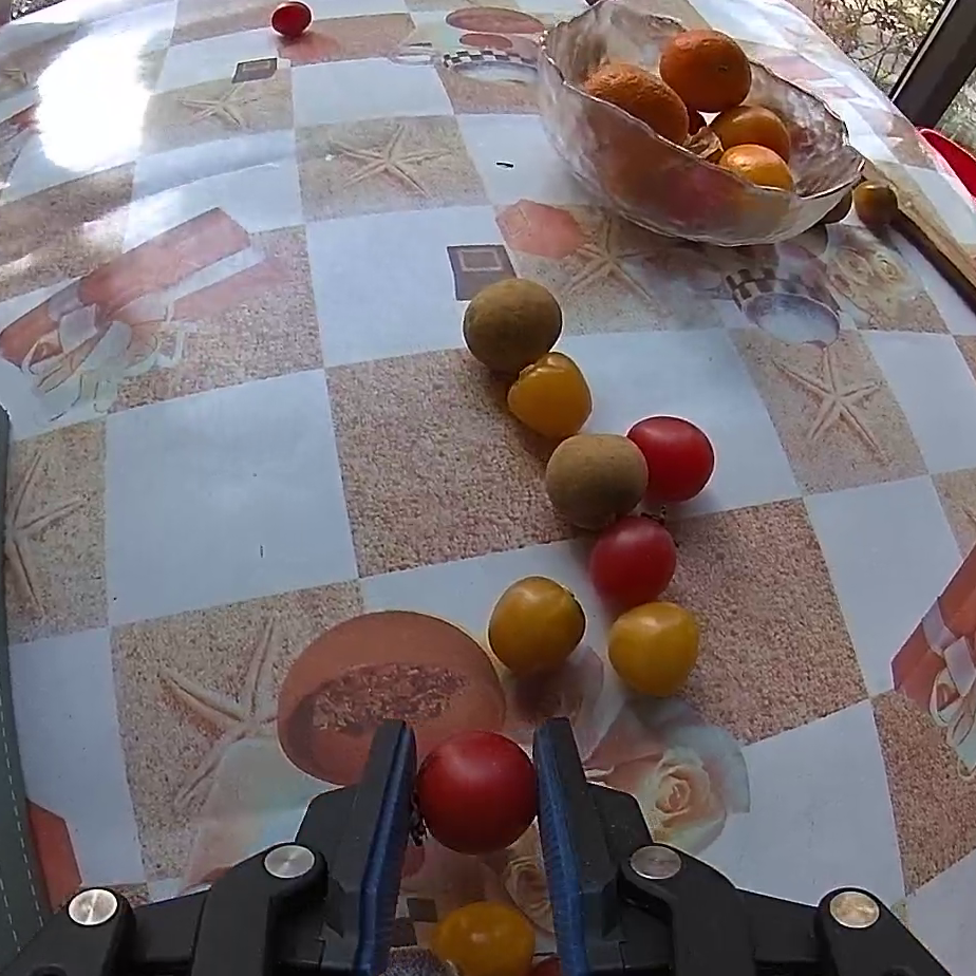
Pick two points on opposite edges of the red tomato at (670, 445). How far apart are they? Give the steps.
Actual span: about 2.3 cm
Edge pixels: (662, 416), (687, 499)
Apparent span = sqrt((687 - 662)^2 + (499 - 416)^2) = 87 px
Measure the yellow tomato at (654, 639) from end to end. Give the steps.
Actual span: about 2.2 cm
Edge pixels: (643, 692), (662, 601)
Apparent span = sqrt((662 - 643)^2 + (692 - 601)^2) = 93 px
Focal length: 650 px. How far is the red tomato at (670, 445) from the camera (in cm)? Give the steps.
Depth = focal length * actual span / apparent span = 650 * 2.3 / 87 = 17.2 cm
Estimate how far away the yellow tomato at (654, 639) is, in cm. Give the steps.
Depth = focal length * actual span / apparent span = 650 * 2.2 / 93 = 15.4 cm
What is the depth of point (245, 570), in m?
0.16
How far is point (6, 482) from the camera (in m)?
0.15
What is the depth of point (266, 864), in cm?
7.4
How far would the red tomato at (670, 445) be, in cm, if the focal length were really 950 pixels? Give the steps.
Depth = focal length * actual span / apparent span = 950 * 2.3 / 87 = 25.1 cm
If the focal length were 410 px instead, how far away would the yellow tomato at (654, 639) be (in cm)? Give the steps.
Depth = focal length * actual span / apparent span = 410 * 2.2 / 93 = 9.7 cm
